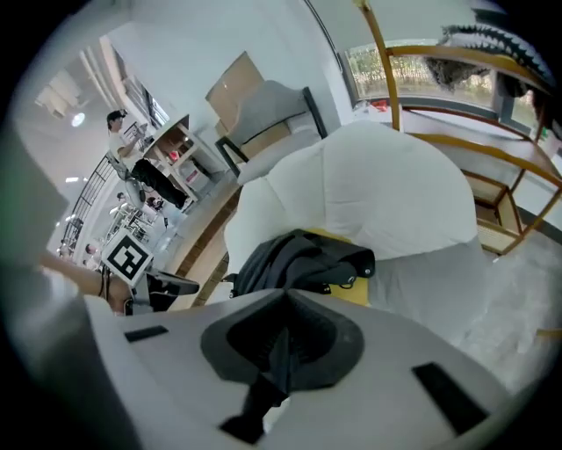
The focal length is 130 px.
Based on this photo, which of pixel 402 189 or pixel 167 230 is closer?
pixel 402 189

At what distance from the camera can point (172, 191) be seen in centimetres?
133.2

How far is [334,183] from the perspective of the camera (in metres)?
0.410

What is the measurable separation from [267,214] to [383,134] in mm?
499

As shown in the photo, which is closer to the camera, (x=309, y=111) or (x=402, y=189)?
(x=402, y=189)

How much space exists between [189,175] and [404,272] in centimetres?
219.3

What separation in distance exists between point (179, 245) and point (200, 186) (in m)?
0.905

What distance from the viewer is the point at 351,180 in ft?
1.203

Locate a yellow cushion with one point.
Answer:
(356, 286)

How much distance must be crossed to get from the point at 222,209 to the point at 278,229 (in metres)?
0.768

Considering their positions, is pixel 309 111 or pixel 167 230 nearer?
pixel 309 111

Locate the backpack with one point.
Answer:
(289, 259)

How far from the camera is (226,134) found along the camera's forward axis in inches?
24.58

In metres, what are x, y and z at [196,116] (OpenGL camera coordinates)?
(-1.053, 1.290, -1.141)

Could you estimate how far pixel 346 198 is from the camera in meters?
0.406

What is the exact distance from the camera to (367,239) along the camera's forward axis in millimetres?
403

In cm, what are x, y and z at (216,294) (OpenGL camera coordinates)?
(-51.7, -52.9, -87.3)

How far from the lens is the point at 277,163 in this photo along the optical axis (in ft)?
1.556

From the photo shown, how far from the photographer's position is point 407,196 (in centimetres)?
26.7
